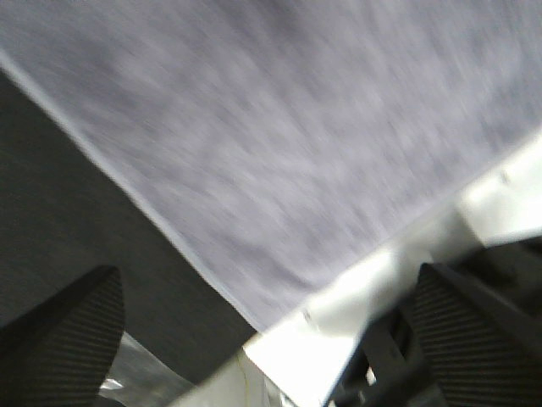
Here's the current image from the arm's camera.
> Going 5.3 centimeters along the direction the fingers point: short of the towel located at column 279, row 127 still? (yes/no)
yes
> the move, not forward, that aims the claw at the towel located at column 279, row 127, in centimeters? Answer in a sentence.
To point right at the towel located at column 279, row 127, I need to shift 0.7 centimeters right and 2.3 centimeters up.
